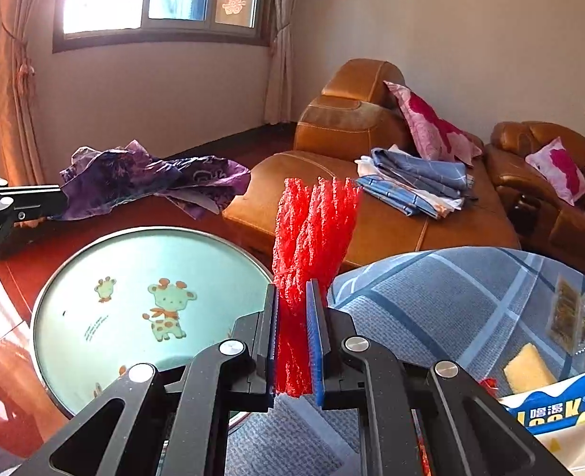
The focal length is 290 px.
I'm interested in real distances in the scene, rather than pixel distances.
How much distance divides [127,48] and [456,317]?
167.6cm

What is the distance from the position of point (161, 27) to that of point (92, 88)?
547 mm

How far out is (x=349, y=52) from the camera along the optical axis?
214.2cm

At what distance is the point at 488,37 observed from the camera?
154.5 centimetres

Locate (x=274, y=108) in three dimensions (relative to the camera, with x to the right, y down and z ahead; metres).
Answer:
(-0.155, -1.132, 2.402)

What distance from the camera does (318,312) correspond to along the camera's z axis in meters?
0.10

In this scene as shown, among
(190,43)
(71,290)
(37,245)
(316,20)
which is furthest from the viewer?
(316,20)

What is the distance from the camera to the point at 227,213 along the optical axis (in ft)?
3.00

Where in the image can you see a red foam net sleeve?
[316, 218]

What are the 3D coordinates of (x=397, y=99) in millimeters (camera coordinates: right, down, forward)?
(512, -658, 1243)

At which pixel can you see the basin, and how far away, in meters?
(69,285), 0.212 meters

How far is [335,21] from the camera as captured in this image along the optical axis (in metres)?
2.04

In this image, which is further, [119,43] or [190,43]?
[190,43]

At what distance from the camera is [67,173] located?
0.15 m

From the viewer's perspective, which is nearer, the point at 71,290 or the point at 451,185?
the point at 71,290

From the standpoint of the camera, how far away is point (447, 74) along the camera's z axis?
1877mm

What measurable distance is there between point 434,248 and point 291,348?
2.374 feet

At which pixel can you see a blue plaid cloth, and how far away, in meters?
[434,294], 0.229 meters

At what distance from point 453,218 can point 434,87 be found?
180.0cm

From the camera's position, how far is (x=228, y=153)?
212.2 cm
